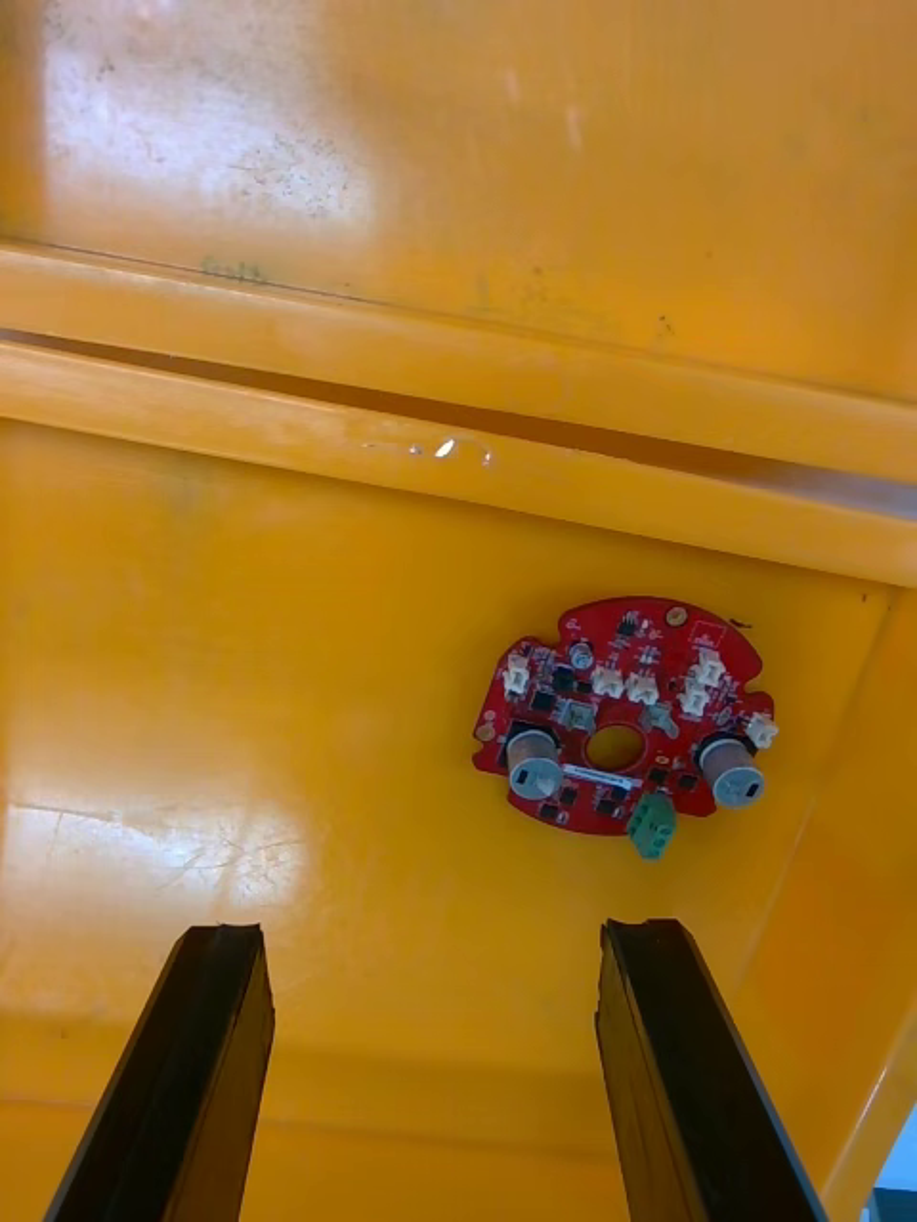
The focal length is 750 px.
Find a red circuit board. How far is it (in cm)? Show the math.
Pixel: (663, 642)
Opposite edges: (497, 666), (700, 745)
Size in the image = √((700 − 497)² + (745 − 666)²) = 218 px
True size ≈ 7.1 cm
Depth = focal length × true size ÷ size in the image = 750 × 7.1 ÷ 218 = 24.4 cm
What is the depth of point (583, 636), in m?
0.22
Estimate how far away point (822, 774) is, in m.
0.26
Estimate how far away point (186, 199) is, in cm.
19.7
